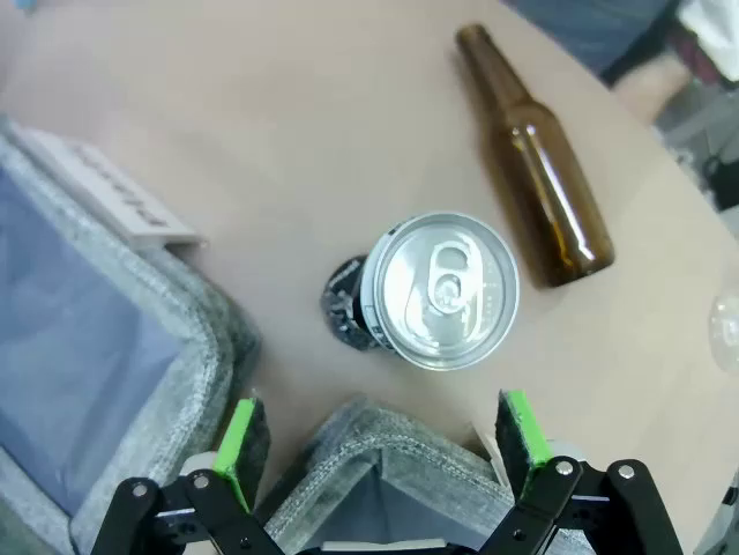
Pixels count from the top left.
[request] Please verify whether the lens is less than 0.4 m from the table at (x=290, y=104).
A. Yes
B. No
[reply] A
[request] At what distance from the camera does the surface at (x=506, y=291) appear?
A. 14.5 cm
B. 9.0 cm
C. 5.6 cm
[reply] A
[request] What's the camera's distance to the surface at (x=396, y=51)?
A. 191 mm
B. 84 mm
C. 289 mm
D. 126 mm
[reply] C
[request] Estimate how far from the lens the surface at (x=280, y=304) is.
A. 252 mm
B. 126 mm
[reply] A
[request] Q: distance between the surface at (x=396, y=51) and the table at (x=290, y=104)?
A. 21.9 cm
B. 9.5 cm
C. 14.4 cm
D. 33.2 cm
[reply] B
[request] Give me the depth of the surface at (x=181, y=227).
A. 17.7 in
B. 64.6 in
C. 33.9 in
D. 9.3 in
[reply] D
